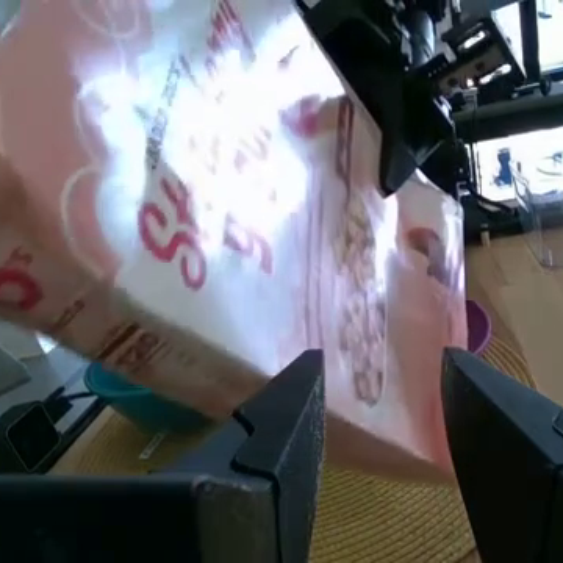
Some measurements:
How should the jaws travel relative to themselves to get to the teal bowl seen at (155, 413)? (in meters) Leave out the unit. Use signs: + is right and down and forward. Answer: [-0.151, 0.176, 0.236]
